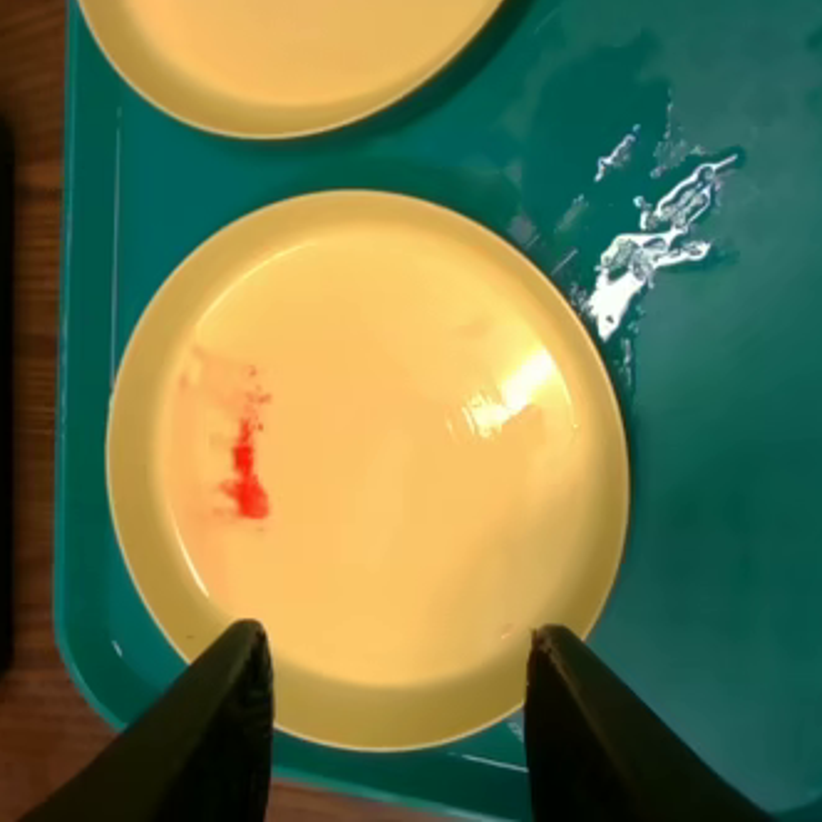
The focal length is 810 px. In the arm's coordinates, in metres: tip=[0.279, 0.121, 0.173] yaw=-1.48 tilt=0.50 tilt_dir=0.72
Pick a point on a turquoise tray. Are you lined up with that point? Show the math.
Turquoise tray: pixel (776, 50)
Where the gripper would land: (562, 462)
Gap right in the picture ≈ 0.062 m
Gap up in the picture ≈ 0.127 m
Picture right, in the arm's axes = (cos(yaw), sin(yaw)) = (cos(-1.48), sin(-1.48)) = (0.091, -0.996)
Picture up, in the arm's axes = (-sin(yaw), cos(yaw)) = (0.996, 0.091)
Move = gap right × picture right + gap up × picture up = 0.062 × (0.091, -0.996) + 0.127 × (0.996, 0.091) = (0.132, -0.050) m
New position = tip + move = (0.279, 0.121) + (0.132, -0.050) = (0.411, 0.071) m
Distance to move = √(0.132² + (-0.050)²) = 0.141 m
Lined up (within 0.02 m)? 0.141 ≥ 0.02, so no
